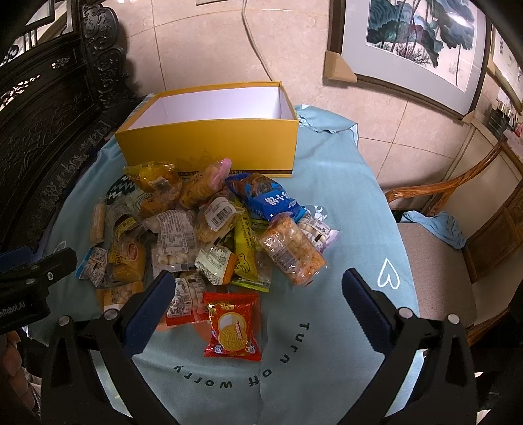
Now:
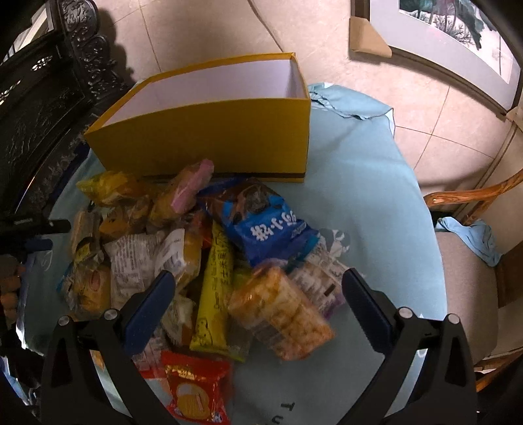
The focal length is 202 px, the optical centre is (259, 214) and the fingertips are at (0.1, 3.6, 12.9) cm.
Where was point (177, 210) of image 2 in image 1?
[215, 187]
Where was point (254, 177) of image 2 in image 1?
[257, 172]
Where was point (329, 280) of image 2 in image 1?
[317, 232]
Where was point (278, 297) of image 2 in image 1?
[290, 231]
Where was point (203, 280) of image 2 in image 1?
[234, 233]
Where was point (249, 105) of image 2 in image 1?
[249, 122]
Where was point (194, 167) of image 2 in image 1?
[217, 163]
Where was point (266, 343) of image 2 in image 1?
[284, 267]
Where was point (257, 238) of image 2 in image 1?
[270, 203]
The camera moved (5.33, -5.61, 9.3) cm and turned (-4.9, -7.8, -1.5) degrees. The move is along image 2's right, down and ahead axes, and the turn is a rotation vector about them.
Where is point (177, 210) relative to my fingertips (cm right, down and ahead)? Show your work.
Same point in image 1: (215, 187)
Lens distortion: small
Without the rotation = (215, 187) rotated by (4.9, 7.8, 1.5) degrees = (244, 169)
Shift in x = 244 - 177 = 67 px
Pixels from centre = 244 - 259 = -15 px
Depth = (focal length * move right - pixels from centre * move ahead) / shift = (202 * 5.33 - (-15) * 9.3) / 67 = (1076.66 - (-139.5)) / 67 = 1216.16 / 67 = 18.2 cm
Right of the camera ~ -7.8 cm
Down from the camera ~ -0.4 cm
From the fingertips = (right, down, depth) - fingertips = (-7.8, -0.4, 18.2) - (0.1, 3.6, 12.9) = (-7.9, -4.0, 5.3) cm
If I closed now, would that point be between the fingertips? no
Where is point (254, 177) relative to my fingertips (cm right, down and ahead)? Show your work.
Same point in image 1: (257, 172)
Lens distortion: small
Without the rotation = (257, 172) rotated by (4.9, 7.8, 1.5) degrees = (286, 153)
Shift in x = 286 - 254 = 32 px
Pixels from centre = 286 - 259 = 27 px
Depth = (focal length * move right - pixels from centre * move ahead) / shift = (202 * 5.33 - 27 * 9.3) / 32 = (1076.66 - 251.1) / 32 = 825.56 / 32 = 25.8 cm
Right of the camera ~ -0.6 cm
Down from the camera ~ -4.9 cm
From the fingertips = (right, down, depth) - fingertips = (-0.6, -4.9, 25.8) - (0.1, 3.6, 12.9) = (-0.7, -8.5, 12.9) cm
If I closed now, would that point be between the fingertips? no
